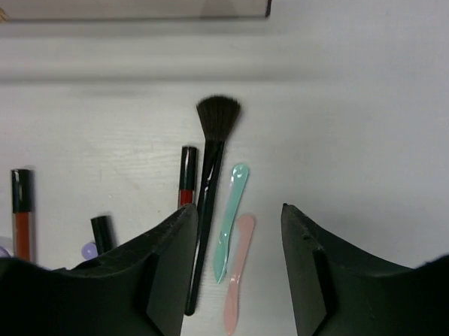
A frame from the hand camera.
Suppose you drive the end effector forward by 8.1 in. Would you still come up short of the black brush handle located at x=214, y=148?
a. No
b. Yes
a
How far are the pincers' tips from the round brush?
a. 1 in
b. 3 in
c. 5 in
c
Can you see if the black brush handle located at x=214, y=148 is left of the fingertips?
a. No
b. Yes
b
